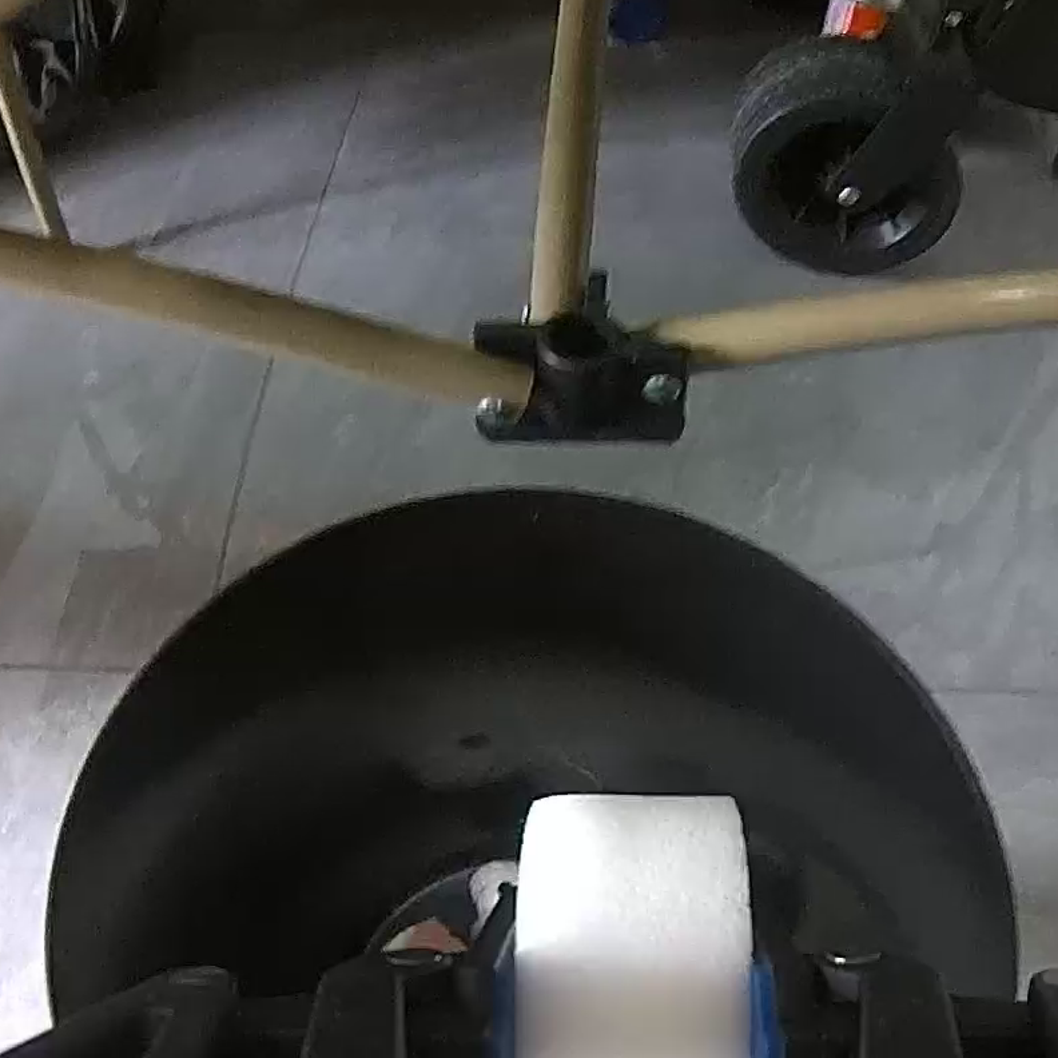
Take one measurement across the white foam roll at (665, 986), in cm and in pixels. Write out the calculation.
Physical size ≈ 2.7 cm
Edge pixels: (515, 984), (749, 988)
Size in the image = √((749 − 515)² + (988 − 984)²) = 234 px
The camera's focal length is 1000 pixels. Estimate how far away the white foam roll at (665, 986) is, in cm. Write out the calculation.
Depth = focal length × physical size ÷ size in the image = 1000 × 2.7 ÷ 234 = 11.5 cm
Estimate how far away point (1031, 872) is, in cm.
51.1
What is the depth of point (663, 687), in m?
0.31
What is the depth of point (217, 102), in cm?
77.7
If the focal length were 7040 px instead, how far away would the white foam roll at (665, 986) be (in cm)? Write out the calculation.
Depth = focal length × physical size ÷ size in the image = 7040 × 2.7 ÷ 234 = 81.2 cm
